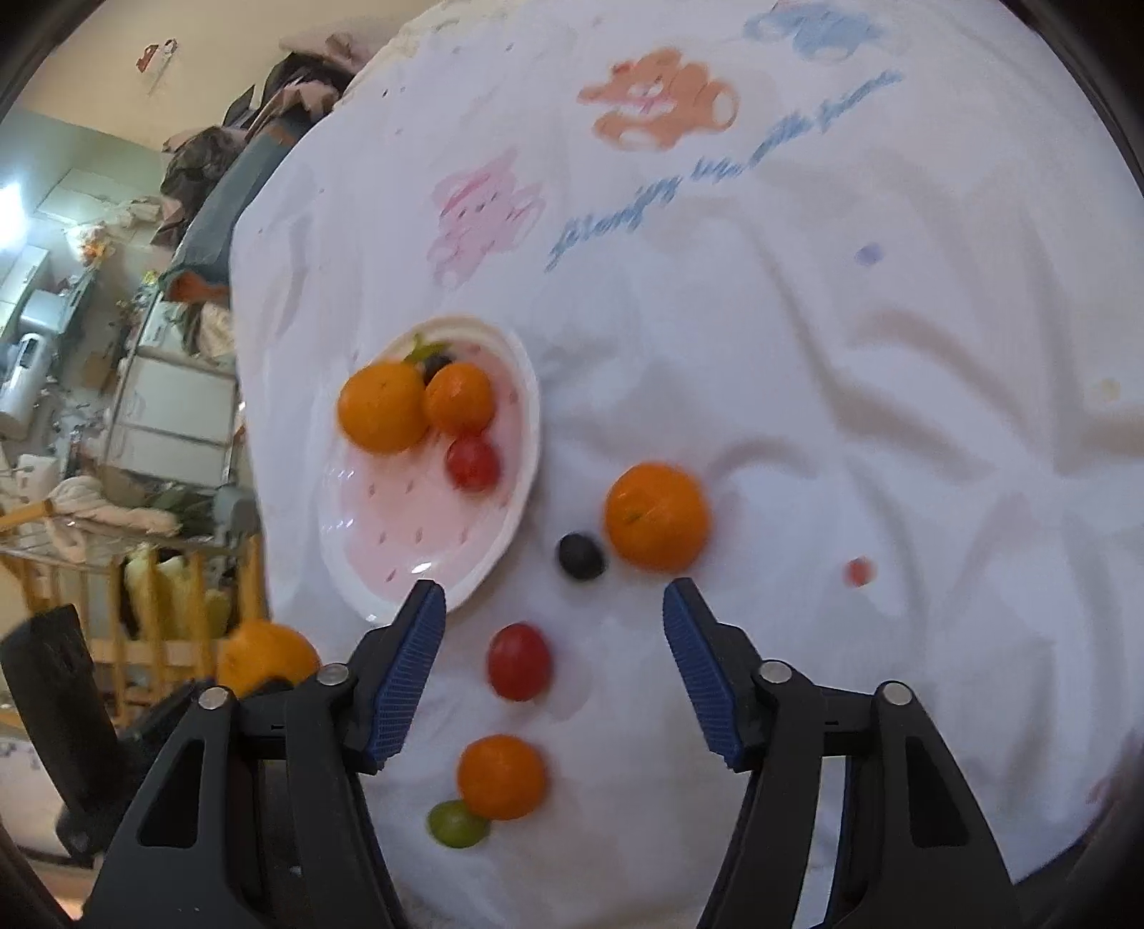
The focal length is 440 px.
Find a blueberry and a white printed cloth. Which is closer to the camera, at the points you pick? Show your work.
Blueberry: at (581, 556), depth ≈ 19.4 cm
White printed cloth: at (823, 358), depth ≈ 15.0 cm
Comparison: 15.0 < 19.4
Closer to the camera: white printed cloth
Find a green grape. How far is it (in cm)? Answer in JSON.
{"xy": [456, 824], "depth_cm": 17.4}
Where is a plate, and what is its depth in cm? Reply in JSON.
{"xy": [401, 537], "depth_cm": 27.9}
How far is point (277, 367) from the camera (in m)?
0.389
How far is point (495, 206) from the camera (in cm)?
29.0
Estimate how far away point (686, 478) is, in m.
0.163
